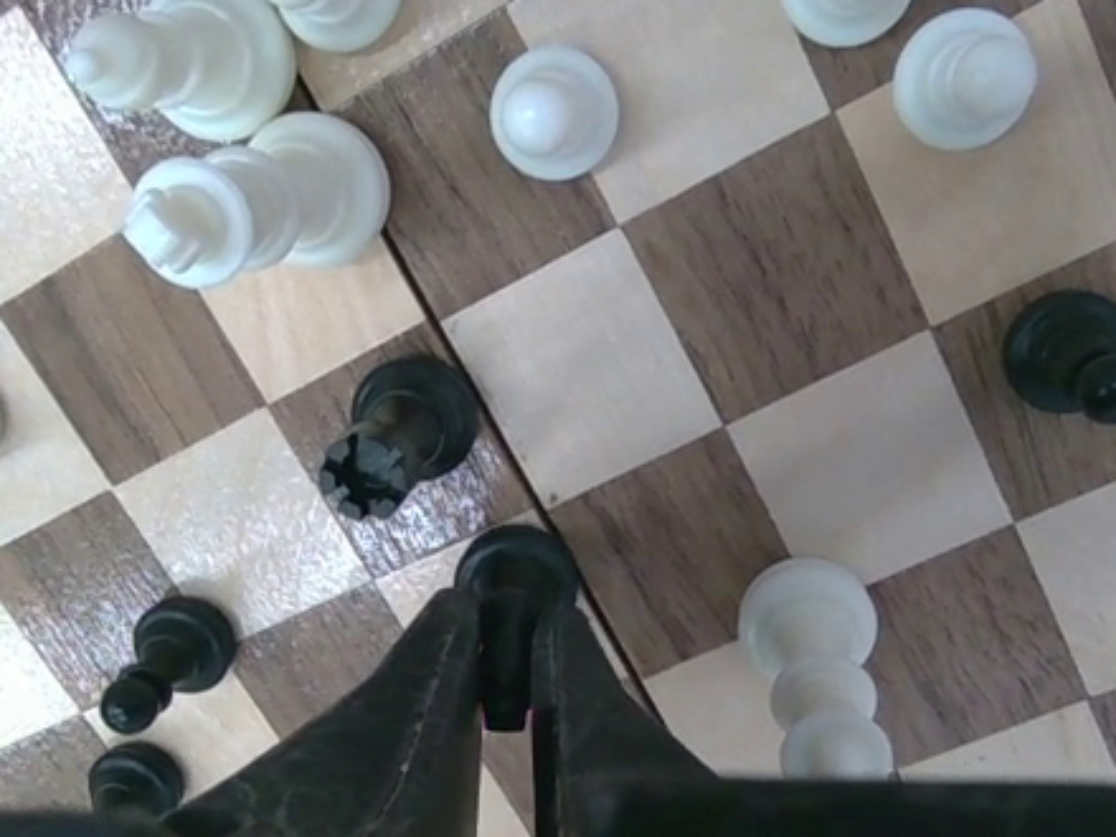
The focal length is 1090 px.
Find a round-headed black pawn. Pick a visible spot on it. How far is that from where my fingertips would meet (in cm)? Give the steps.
Where the fingertips would meet: at (508, 620), depth ≈ 14.9 cm
Round-headed black pawn: at (133, 779), depth ≈ 17.9 cm
Ahead = object depth − fingertip depth = 17.9 − 14.9 = 3.0 cm
Right of the fingertips ≈ -6.3 cm
Down from the fingertips ≈ 3.0 cm
Distance = √(ahead² + right² + down²) = √(3.0² + (-6.3)² + 3.0²) = 7.6 cm
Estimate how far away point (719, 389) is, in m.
0.148
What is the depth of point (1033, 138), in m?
0.133
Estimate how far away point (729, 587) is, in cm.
15.9
